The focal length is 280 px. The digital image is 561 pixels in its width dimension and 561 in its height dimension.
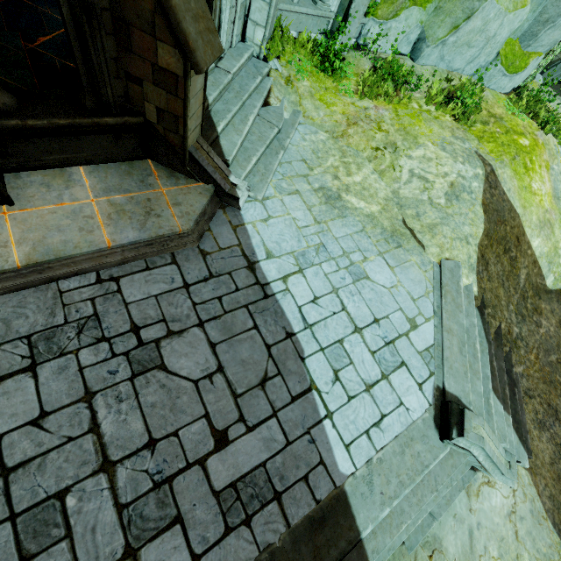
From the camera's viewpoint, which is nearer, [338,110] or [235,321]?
[235,321]

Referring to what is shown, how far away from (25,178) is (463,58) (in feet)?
44.2

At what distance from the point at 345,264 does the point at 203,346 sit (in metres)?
3.42

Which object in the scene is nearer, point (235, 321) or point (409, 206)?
point (235, 321)

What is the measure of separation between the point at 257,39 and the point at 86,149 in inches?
212

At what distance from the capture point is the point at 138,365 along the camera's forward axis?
13.3 feet

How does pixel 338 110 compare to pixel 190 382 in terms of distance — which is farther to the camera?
pixel 338 110

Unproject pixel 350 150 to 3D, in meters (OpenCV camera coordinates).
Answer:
(2.00, -3.73, 8.05)

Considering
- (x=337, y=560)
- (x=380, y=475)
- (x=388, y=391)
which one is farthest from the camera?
(x=388, y=391)

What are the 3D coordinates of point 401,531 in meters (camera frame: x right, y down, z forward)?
(1.79, 3.73, 4.17)

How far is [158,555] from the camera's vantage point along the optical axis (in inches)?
128

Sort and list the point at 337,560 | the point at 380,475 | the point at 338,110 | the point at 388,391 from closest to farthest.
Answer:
the point at 337,560 < the point at 380,475 < the point at 388,391 < the point at 338,110

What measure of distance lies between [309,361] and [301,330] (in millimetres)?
571

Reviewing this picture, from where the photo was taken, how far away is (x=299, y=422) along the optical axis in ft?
14.4

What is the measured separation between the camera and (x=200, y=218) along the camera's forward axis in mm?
5258

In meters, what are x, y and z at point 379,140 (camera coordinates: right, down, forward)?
(2.93, -4.12, 8.27)

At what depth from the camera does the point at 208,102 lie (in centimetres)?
594

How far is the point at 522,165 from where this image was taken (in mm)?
9312

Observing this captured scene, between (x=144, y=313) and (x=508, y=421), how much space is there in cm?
798

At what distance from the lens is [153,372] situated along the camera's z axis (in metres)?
4.06

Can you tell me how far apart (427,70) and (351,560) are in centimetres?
1226

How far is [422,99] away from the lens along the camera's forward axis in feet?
30.4

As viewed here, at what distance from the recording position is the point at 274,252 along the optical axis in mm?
5660
